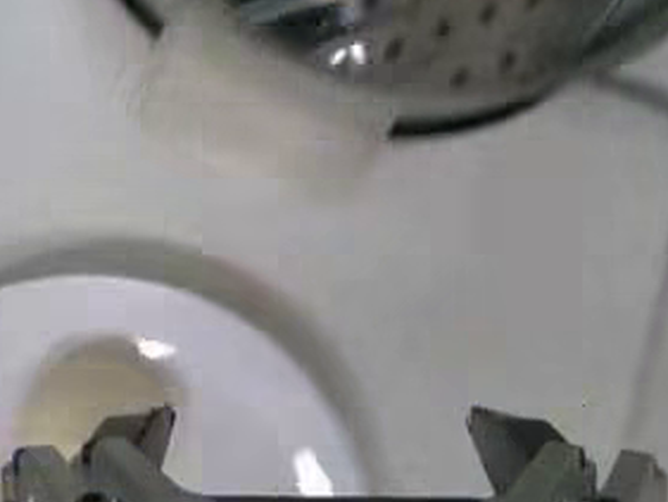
In this picture, how far from the camera is the plate located at (231, 367)?
Answer: About 42.3 cm from the camera.
Range to the baozi located at (98, 391)?
Answer: It's 40.7 cm away.
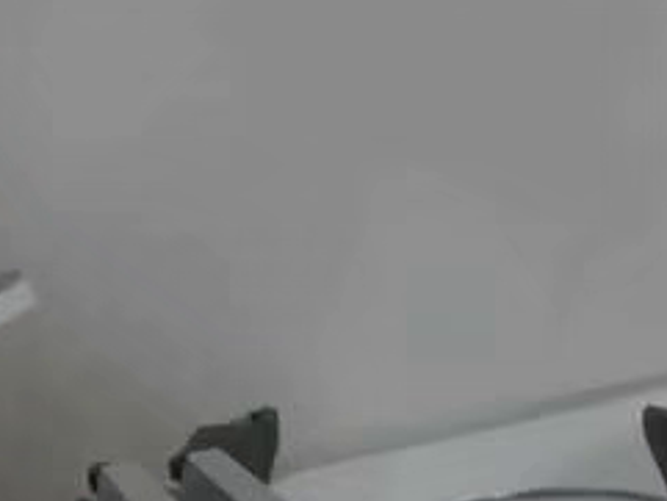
In this picture, how far from the camera is point (189, 203)?
Answer: About 70.3 cm from the camera.
Range to point (236, 142)?
Answer: It's 68.3 cm away.
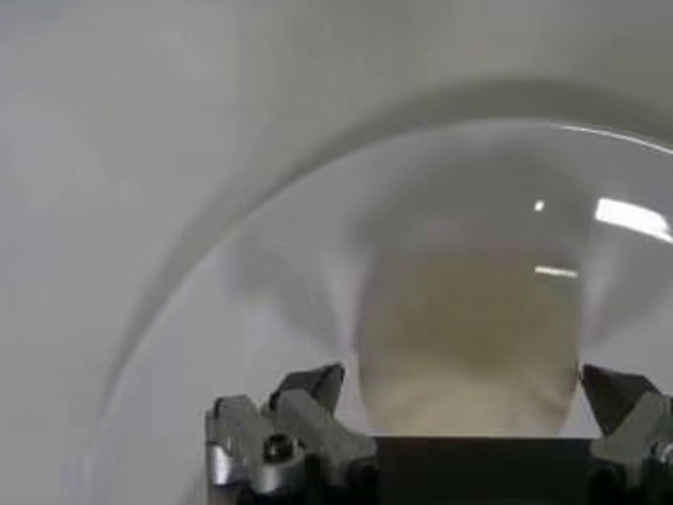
In this picture, how far from the camera is the smooth cream-white bun located at (466, 344)?
Answer: About 23.7 cm from the camera.
Range to point (301, 6)?
Answer: It's 25.5 cm away.
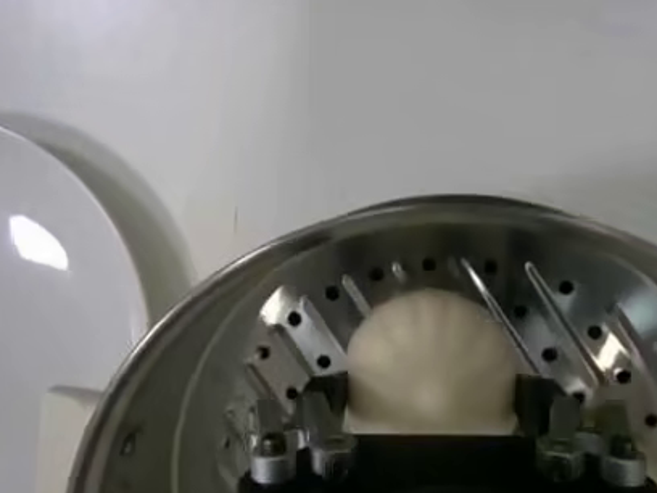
In this picture, how far from the camera is point (187, 189)?
Answer: About 41.9 cm from the camera.
Range to point (97, 16)?
Answer: It's 41.9 cm away.
